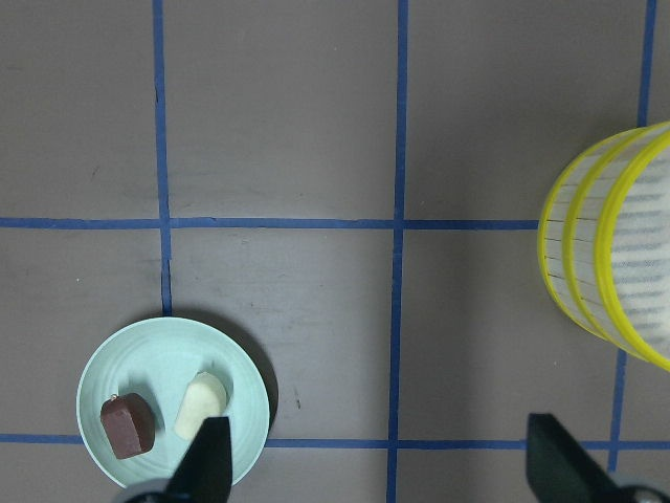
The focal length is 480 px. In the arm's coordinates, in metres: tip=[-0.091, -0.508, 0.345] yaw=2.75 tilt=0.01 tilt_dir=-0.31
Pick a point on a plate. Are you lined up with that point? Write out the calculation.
Plate: at (152, 358)
Where the gripper would land: (354, 273)
Gap right in the image ~ -0.214 m
Gap up in the image ~ -0.089 m
Image right, in the arm's axes = (cos(yaw), sin(yaw)) = (cos(2.75), sin(2.75)) = (-0.924, 0.382)
Image up, in the arm's axes = (-sin(yaw), cos(yaw)) = (-0.382, -0.924)
Move = gap right * image right + gap up * image up = -0.214 * (-0.924, 0.382) + (-0.089) * (-0.382, -0.924) = (0.232, 0.000) m
New position = tip + move = (-0.091, -0.508) + (0.232, 0.000) = (0.141, -0.508) m
Distance to move = sqrt(0.232**2 + 0.000**2) = 0.232 m
Lined up (within 0.02 m)? 0.232 >= 0.02, so no
